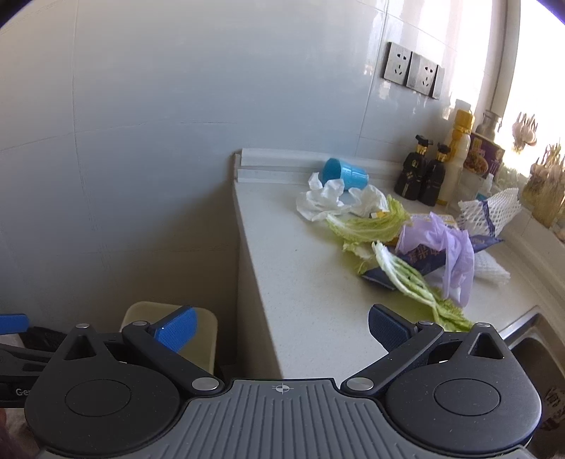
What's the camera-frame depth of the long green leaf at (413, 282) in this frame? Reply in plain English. Measured from the camera, the long green leaf at (413, 282) is 0.273 meters away.
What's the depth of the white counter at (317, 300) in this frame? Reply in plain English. Measured from the camera, the white counter at (317, 300) is 0.270 meters away.
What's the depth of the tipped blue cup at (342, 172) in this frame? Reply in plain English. Measured from the camera, the tipped blue cup at (342, 172) is 0.460 meters away.
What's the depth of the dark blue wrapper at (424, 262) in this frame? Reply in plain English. Measured from the camera, the dark blue wrapper at (424, 262) is 0.297 meters away.
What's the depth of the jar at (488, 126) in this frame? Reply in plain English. Measured from the camera, the jar at (488, 126) is 0.474 meters away.
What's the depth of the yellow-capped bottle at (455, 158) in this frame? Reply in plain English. Measured from the camera, the yellow-capped bottle at (455, 158) is 0.490 meters away.
